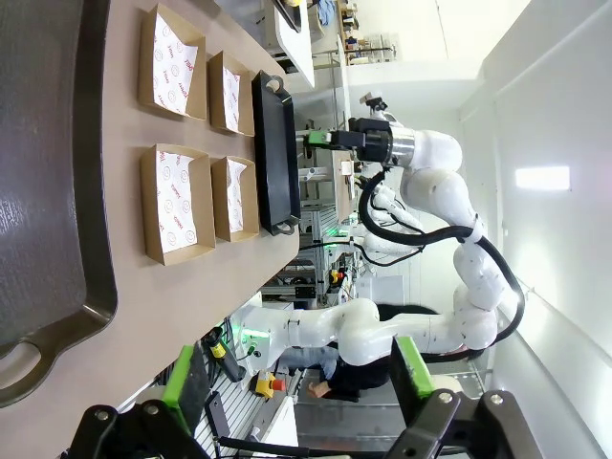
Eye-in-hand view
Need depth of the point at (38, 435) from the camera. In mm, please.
195 mm.
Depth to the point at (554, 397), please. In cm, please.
213.8 cm.
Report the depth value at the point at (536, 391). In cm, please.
245.7 cm.
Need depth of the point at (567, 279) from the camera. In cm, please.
219.3 cm.
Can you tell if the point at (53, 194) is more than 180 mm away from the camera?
Yes.
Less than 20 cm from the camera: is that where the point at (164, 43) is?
No.
